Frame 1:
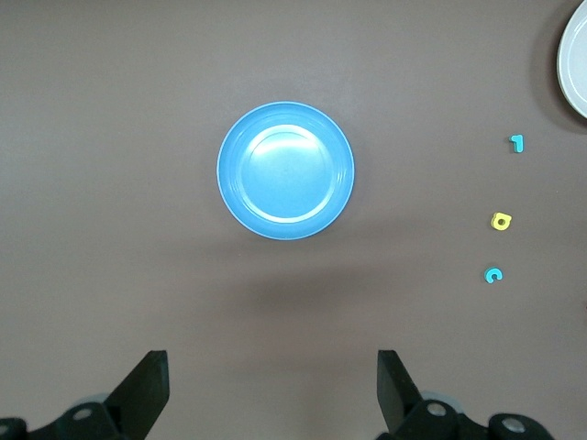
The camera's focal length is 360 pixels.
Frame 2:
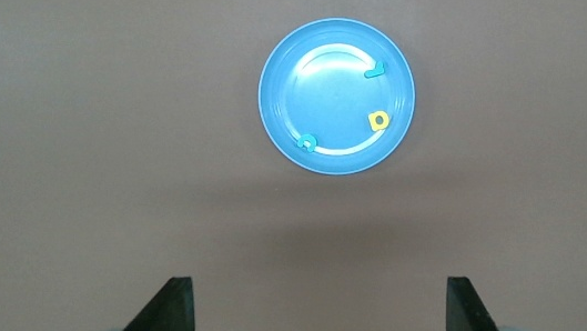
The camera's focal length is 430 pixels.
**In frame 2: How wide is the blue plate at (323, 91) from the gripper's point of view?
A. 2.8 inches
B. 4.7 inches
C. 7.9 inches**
C

